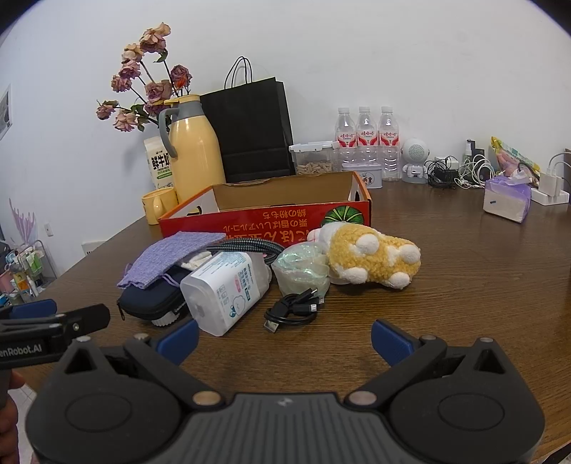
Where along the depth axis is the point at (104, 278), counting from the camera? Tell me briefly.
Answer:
In this image, the depth of the point at (104, 278) is roughly 399 mm.
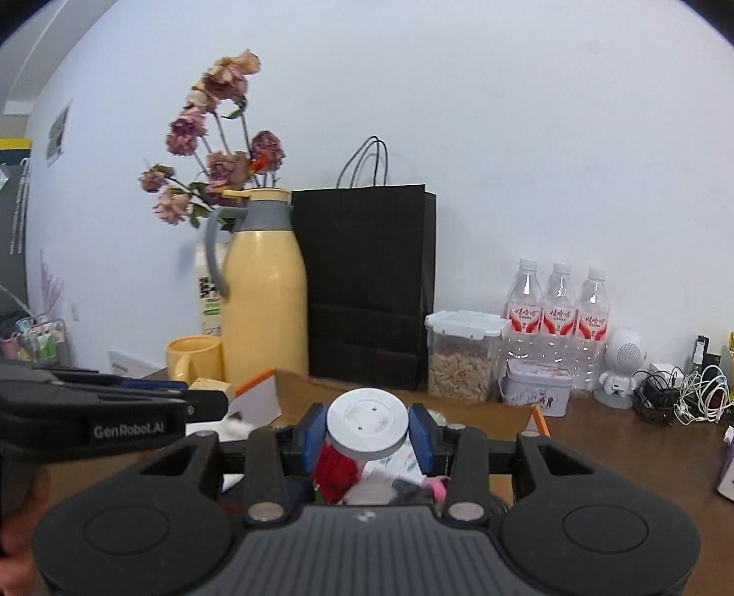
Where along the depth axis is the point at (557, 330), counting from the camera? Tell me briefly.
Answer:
In this image, the depth of the point at (557, 330) is roughly 509 mm.
